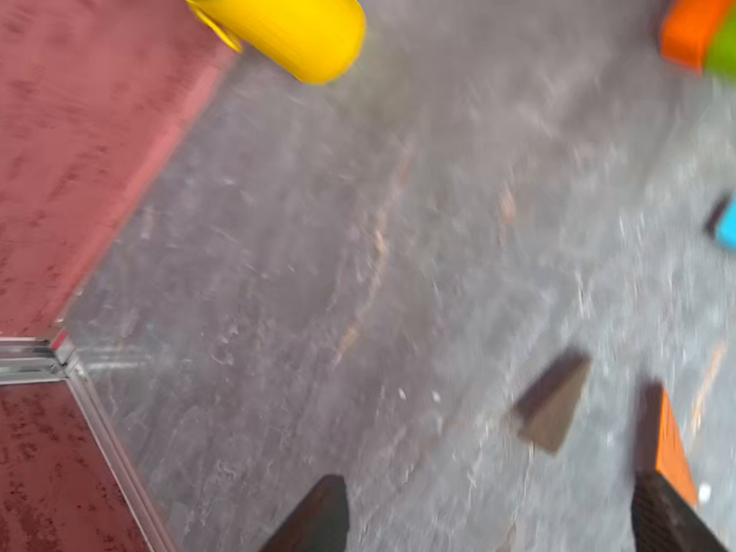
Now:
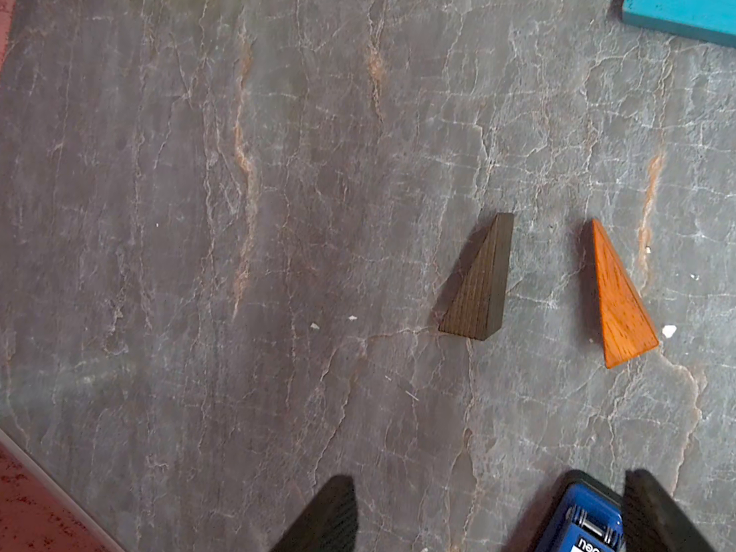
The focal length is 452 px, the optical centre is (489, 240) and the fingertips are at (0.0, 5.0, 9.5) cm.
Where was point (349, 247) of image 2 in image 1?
[450, 338]
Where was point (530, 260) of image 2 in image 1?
[599, 398]
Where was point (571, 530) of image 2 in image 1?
out of view
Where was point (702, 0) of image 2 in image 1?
out of view
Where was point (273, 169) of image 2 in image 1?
[402, 257]
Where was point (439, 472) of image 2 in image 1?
out of view
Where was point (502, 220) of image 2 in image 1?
[587, 362]
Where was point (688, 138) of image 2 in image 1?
out of view
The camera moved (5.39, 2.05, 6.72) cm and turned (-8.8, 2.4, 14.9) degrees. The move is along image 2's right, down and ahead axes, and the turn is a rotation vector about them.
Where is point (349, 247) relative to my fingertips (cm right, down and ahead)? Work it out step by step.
Same point in image 1: (450, 338)
Lens distortion: small
Corrected for the turn = (450, 338) rotated by (8.8, -2.4, -14.9) degrees = (449, 277)
Disparity in x = 449 - 349 = 100 px
Pixels from centre = 449 - 489 = -40 px
Depth = (focal length * move right - pixels from centre * move ahead) / disparity = (452 * 5.39 - (-40) * 6.72) / 100 = (2436.28 - (-268.8)) / 100 = 2705.08 / 100 = 27.1 cm
Right of the camera = (x - centre x) * depth / focal length = (349 - 489) * 27.1 / 452 = -8.4 cm
Down from the camera = (y - centre y) * depth / focal length = (247 - 240) * 27.1 / 452 = 0.4 cm
Offset = (right, down, depth) - fingertips = (-8.4, 0.4, 27.1) - (0.0, 5.0, 9.5) = (-8.4, -4.6, 17.6) cm
Is that point where the fingertips would close? no
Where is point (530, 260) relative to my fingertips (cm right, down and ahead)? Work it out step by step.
Same point in image 1: (599, 398)
Lens distortion: small
Corrected for the turn = (599, 398) rotated by (8.8, -2.4, -14.9) degrees = (602, 294)
Disparity in x = 602 - 530 = 72 px
Pixels from centre = 602 - 489 = 113 px
Depth = (focal length * move right - pixels from centre * move ahead) / disparity = (452 * 5.39 - 113 * 6.72) / 72 = (2436.28 - 759.36) / 72 = 1676.92 / 72 = 23.3 cm
Right of the camera = (x - centre x) * depth / focal length = (530 - 489) * 23.3 / 452 = 2.1 cm
Down from the camera = (y - centre y) * depth / focal length = (260 - 240) * 23.3 / 452 = 1.0 cm
Offset = (right, down, depth) - fingertips = (2.1, 1.0, 23.3) - (0.0, 5.0, 9.5) = (2.1, -4.0, 13.8) cm
Is that point where the fingertips would close? no
